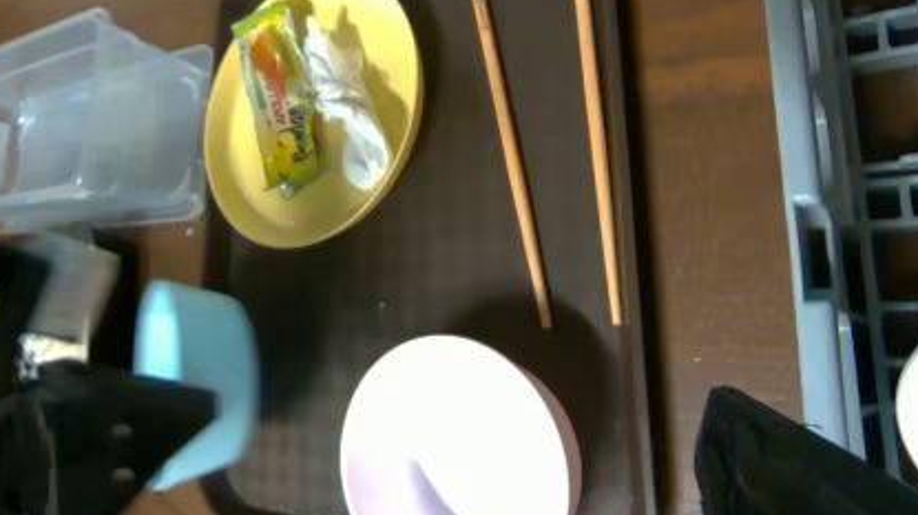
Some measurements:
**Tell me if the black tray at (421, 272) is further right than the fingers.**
Yes

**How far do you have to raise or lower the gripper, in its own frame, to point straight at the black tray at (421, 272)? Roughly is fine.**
14 centimetres down

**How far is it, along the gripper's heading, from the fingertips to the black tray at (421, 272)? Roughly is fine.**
About 28 centimetres

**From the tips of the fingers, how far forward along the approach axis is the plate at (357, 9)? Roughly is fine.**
About 40 centimetres

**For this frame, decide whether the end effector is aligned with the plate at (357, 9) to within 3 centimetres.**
Yes

